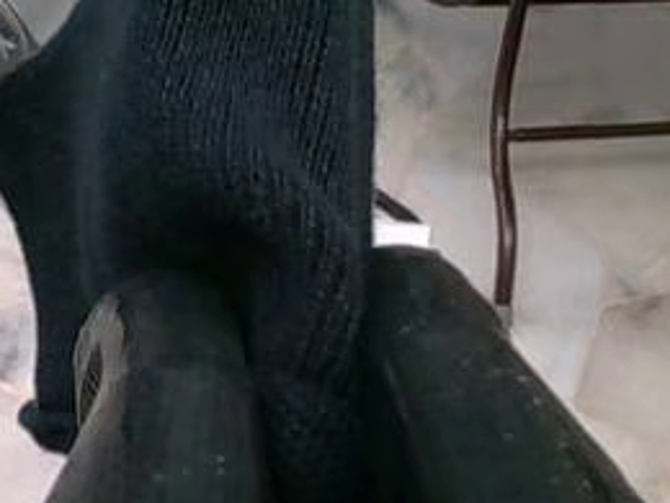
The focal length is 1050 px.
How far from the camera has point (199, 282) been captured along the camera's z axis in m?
0.081

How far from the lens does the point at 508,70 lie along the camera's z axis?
1.169 m

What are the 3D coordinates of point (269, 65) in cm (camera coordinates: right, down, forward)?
(-0.6, -1.4, 8.5)

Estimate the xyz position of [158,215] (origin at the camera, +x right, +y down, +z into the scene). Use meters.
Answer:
(-0.014, -0.003, 0.084)

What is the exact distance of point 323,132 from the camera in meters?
0.085

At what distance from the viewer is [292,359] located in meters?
0.075

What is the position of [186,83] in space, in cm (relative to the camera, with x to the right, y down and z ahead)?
(-1.2, -1.3, 8.2)

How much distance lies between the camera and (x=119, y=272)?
8.7 centimetres

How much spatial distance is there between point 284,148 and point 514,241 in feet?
3.667

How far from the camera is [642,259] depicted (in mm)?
1296

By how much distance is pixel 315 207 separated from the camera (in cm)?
8.1

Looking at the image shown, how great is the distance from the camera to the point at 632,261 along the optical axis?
1290mm

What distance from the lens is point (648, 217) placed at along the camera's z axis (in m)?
1.348

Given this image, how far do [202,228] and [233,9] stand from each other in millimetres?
18

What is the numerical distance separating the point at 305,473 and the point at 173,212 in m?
0.025
